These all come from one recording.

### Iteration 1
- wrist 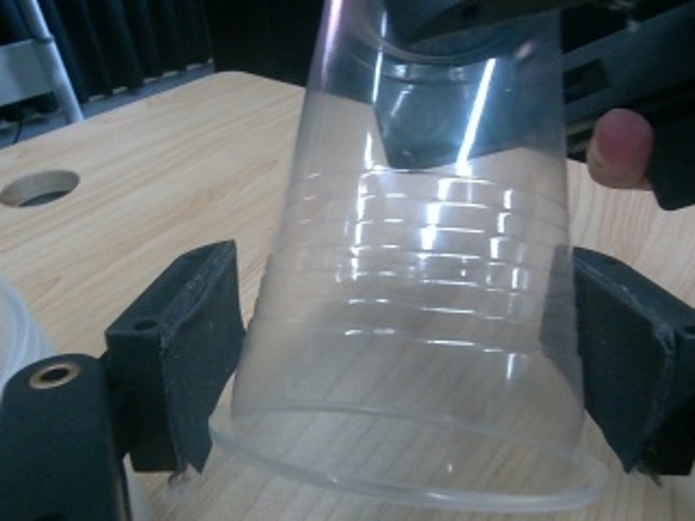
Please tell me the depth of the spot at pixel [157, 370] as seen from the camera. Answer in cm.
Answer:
6.9cm.
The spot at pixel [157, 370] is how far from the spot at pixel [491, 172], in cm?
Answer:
Around 6.4cm, point to point.
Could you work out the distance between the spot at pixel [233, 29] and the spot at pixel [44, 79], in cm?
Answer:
Straight line: 66.3cm.

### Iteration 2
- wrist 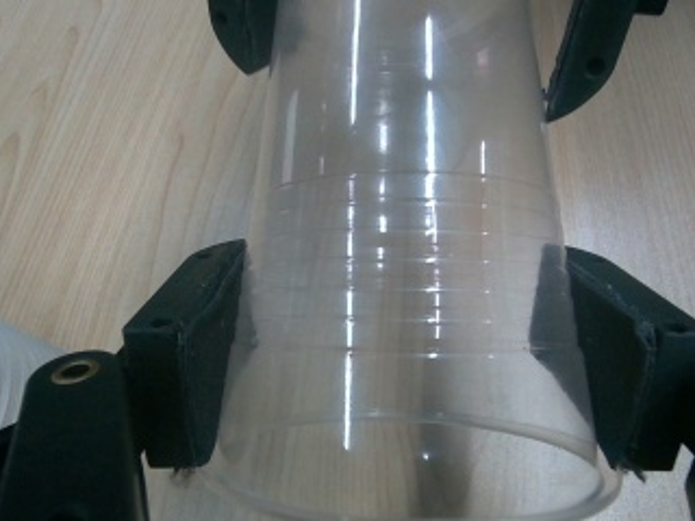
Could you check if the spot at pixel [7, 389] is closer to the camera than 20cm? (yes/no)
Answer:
Yes.
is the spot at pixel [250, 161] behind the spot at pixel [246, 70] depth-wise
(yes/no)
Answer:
Yes.

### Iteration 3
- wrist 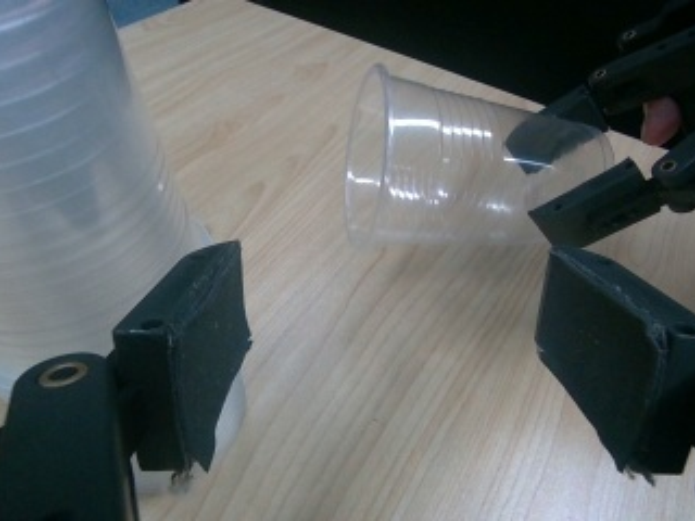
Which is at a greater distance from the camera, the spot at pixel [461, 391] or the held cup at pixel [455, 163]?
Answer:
My answer is the spot at pixel [461, 391].
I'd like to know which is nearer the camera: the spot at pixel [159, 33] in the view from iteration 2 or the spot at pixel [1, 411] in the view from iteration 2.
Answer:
The closer one is the spot at pixel [1, 411] in the view from iteration 2.
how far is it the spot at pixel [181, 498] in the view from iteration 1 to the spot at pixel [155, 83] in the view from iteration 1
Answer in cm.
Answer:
Looks like 234.6cm.

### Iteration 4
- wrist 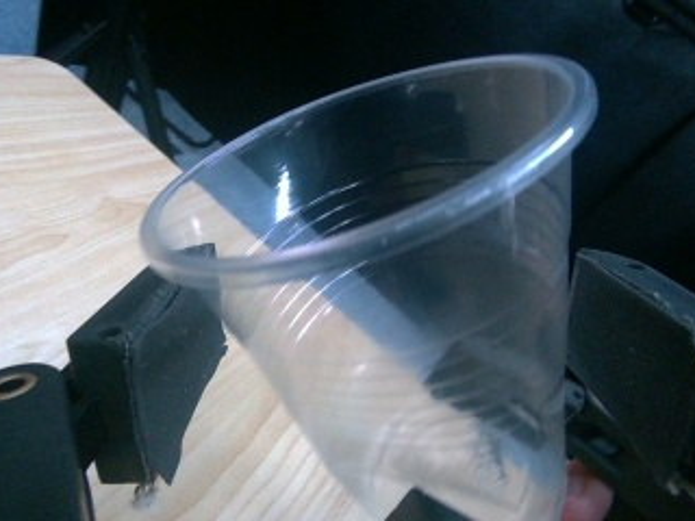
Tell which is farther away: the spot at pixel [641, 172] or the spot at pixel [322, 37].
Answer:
The spot at pixel [322, 37] is further away.
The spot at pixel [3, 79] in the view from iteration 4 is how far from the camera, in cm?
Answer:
Maybe 36.3cm.
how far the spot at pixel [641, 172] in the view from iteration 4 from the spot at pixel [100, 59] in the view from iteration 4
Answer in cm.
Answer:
approx 128.9cm
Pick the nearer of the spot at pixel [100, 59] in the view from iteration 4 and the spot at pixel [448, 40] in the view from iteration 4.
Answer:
That's the spot at pixel [448, 40] in the view from iteration 4.
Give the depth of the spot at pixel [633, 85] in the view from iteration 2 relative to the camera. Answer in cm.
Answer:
It's about 20.6cm away.
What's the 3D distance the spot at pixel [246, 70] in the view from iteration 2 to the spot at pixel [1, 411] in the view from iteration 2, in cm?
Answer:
Roughly 11.4cm in a straight line.
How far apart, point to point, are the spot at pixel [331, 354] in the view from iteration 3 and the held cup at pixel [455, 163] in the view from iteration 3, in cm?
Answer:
They're about 10.9cm apart.
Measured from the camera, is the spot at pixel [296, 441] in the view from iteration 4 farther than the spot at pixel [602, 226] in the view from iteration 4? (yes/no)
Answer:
No.
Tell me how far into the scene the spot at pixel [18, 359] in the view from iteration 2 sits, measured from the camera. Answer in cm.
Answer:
Its depth is about 14.1cm.
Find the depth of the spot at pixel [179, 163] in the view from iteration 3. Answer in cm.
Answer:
Maybe 31.6cm.
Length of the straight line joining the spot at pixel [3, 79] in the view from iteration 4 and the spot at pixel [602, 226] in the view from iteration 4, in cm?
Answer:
approx 93.7cm
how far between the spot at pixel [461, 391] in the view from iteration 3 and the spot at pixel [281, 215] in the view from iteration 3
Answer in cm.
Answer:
Close to 14.6cm.
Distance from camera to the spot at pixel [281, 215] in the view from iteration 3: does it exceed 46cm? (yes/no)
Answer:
No.
